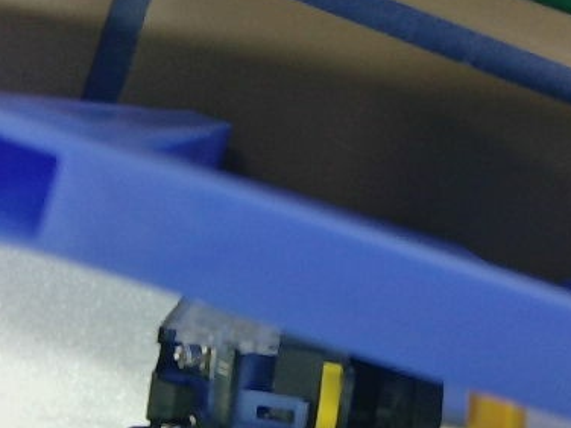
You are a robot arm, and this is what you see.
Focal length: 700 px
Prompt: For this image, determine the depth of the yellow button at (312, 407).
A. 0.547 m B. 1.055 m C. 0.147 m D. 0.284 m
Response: C. 0.147 m

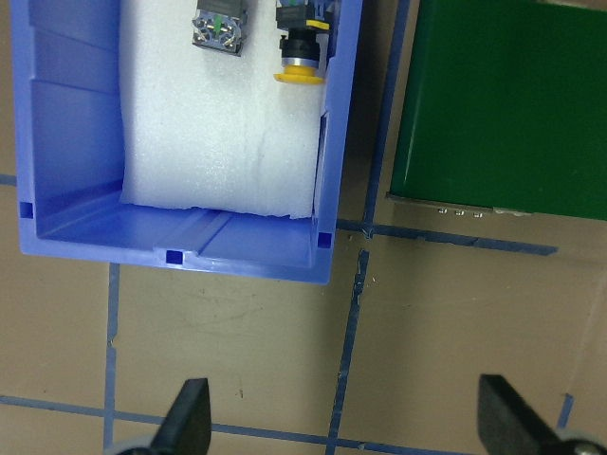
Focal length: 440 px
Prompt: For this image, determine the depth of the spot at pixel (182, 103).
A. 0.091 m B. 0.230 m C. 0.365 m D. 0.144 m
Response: C. 0.365 m

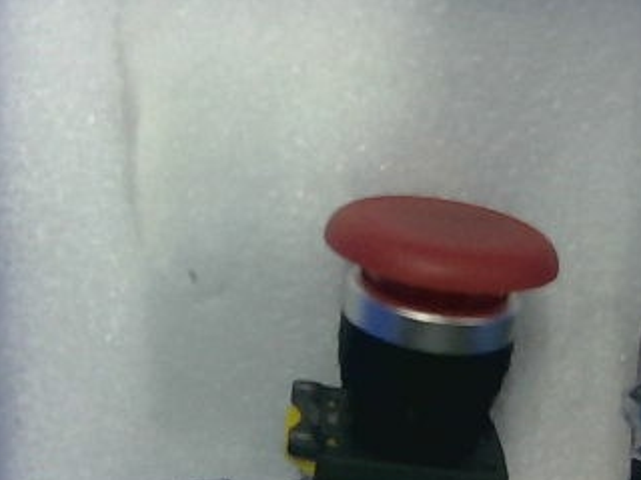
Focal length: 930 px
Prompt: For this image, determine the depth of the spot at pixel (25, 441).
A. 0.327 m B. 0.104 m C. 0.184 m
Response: C. 0.184 m

